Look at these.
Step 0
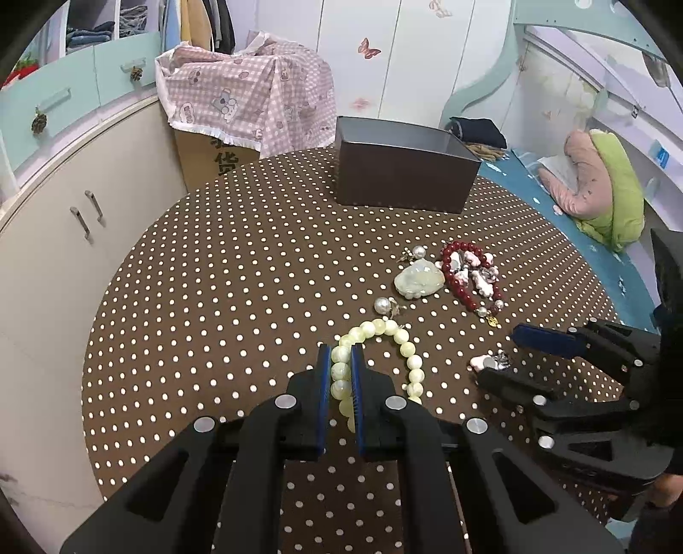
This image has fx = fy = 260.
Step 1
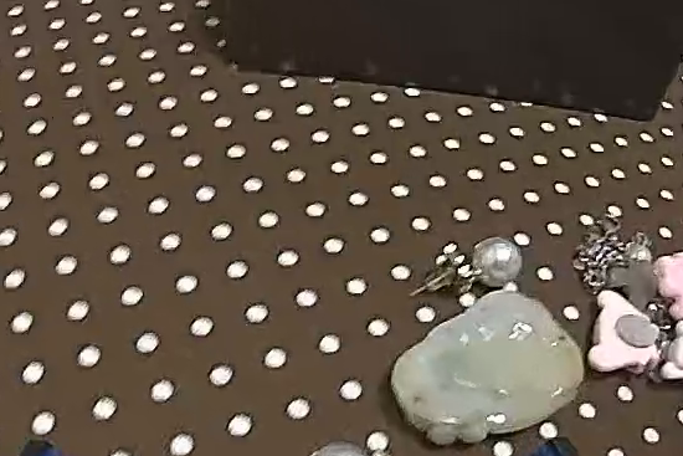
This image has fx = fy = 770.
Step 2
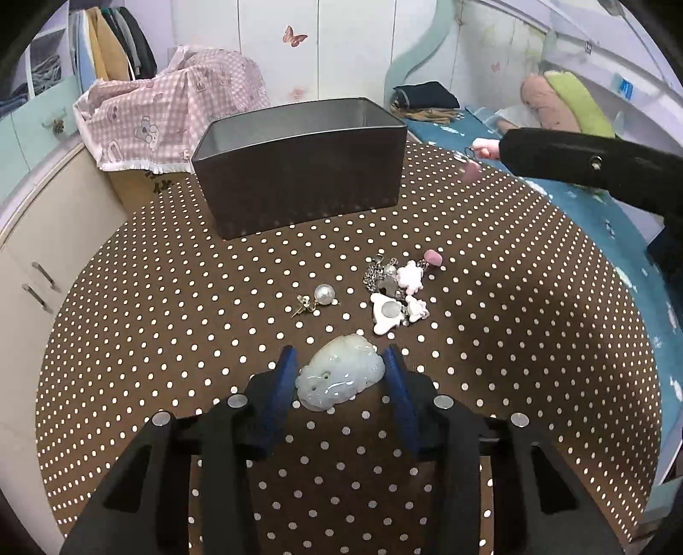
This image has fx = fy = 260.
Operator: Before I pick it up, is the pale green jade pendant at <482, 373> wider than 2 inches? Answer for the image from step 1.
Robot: No.
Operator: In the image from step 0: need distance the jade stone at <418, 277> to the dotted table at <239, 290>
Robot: 5.2 inches.
